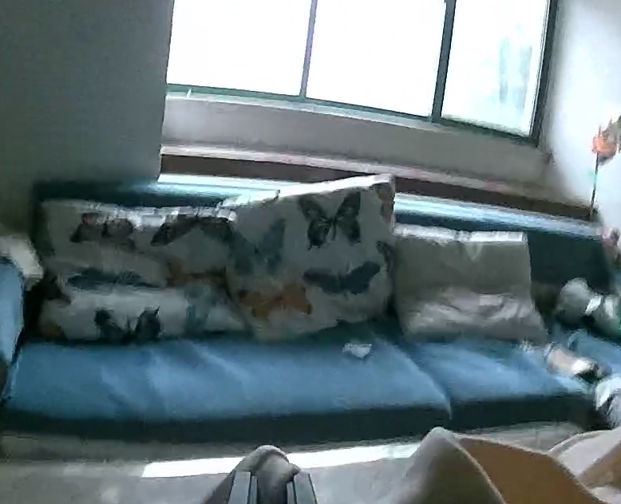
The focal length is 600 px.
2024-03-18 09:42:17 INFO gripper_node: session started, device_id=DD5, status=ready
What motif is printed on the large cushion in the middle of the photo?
The cushion is printed with butterflies in several colours.
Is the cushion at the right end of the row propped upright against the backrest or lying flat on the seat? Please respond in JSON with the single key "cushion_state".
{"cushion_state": "propped upright"}
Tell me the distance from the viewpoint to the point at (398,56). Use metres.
Around 2.86 meters.
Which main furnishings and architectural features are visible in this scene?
The scene shows a sofa, several cushions, a window and walls.
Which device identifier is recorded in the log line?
The device identifier recorded in the log line is DD5.
